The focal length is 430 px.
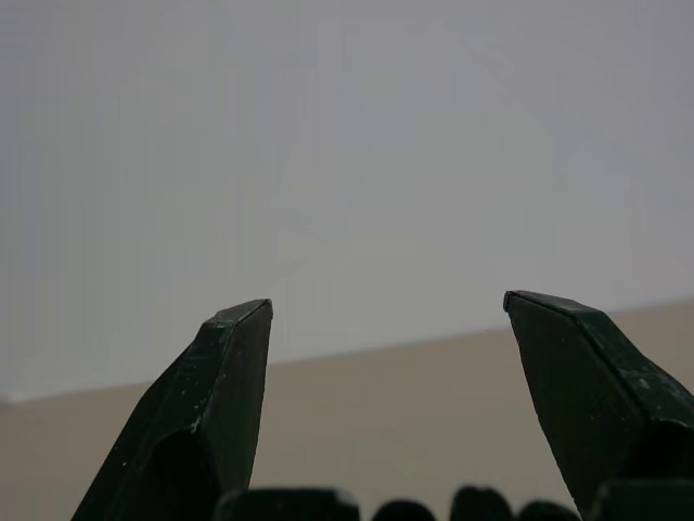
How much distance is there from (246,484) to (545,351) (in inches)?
2.46

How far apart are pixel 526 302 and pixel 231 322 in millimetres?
63

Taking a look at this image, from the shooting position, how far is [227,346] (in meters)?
0.072

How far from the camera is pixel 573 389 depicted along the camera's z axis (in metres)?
0.075

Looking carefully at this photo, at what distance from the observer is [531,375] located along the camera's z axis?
9.2 centimetres

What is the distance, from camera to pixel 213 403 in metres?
0.063

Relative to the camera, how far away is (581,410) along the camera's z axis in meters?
0.072

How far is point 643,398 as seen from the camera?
2.38 inches

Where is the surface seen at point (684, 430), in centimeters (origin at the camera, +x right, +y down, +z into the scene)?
(4.6, 2.2, 5.7)

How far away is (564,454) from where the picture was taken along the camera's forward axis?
78 millimetres

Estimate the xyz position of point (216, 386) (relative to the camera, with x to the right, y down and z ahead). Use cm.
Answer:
(-1.9, 1.9, 6.5)

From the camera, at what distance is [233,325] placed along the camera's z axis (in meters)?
0.077

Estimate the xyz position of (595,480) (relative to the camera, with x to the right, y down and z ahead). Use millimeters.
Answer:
(41, 35, 69)

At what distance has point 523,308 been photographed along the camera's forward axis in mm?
96
